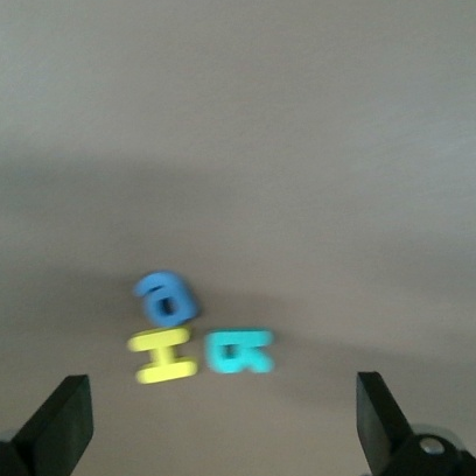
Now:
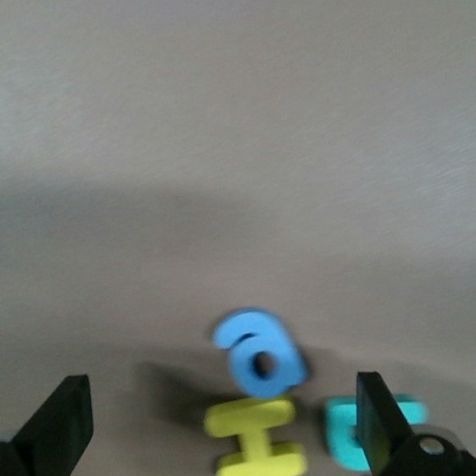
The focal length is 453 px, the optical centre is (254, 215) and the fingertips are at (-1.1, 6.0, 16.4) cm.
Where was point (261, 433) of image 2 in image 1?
[166, 349]
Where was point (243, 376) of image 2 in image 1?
[152, 313]
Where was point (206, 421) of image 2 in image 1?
[129, 341]
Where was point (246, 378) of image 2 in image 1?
[154, 315]
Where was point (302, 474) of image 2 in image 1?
[193, 374]
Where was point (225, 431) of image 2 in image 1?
[142, 347]
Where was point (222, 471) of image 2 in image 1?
[139, 372]
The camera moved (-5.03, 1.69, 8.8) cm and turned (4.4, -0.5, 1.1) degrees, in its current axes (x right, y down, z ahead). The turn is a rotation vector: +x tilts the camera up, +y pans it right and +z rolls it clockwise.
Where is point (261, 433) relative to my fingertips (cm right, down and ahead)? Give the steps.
Match in image 1: (166, 349)
Lens distortion: small
With the camera's turn undone = (166, 349) rotated by (-4.4, 0.5, -1.1) degrees = (171, 389)
Shift in x = 171 - 261 = -90 px
Pixels from centre = 171 - 254 = -83 px
Depth = (focal length × move right - pixels from centre × move ahead) / shift = (453 × (-5.03) - (-83) × 8.8) / (-90) = (-2278.59 - (-730.4)) / (-90) = -1548.19 / (-90) = 17.2 cm
Right of the camera = (x - centre x) × depth / focal length = (261 - 254) × 17.2 / 453 = 0.3 cm
Down from the camera = (y - centre y) × depth / focal length = (433 - 215) × 17.2 / 453 = 8.3 cm
Offset = (right, down, depth) - fingertips = (0.3, 8.3, 17.2) - (-1.1, 6.0, 16.4) = (1.4, 2.3, 0.8) cm
Would the fingertips close on that exact spot? no
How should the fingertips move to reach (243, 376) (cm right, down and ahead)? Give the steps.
Match in image 1: (152, 313)
Lens distortion: small
With the camera's turn undone = (152, 313) rotated by (-4.4, 0.5, -1.1) degrees = (156, 352)
Shift in x = 156 - 243 = -87 px
Pixels from centre = 156 - 254 = -98 px
Depth = (focal length × move right - pixels from centre × move ahead) / shift = (453 × (-5.03) - (-98) × 8.8) / (-87) = (-2278.59 - (-862.4)) / (-87) = -1416.19 / (-87) = 16.3 cm
Right of the camera = (x - centre x) × depth / focal length = (243 - 254) × 16.3 / 453 = -0.4 cm
Down from the camera = (y - centre y) × depth / focal length = (376 - 215) × 16.3 / 453 = 5.8 cm
Offset = (right, down, depth) - fingertips = (-0.4, 5.8, 16.3) - (-1.1, 6.0, 16.4) = (0.7, -0.2, -0.1) cm
Would the fingertips close on that exact spot? yes
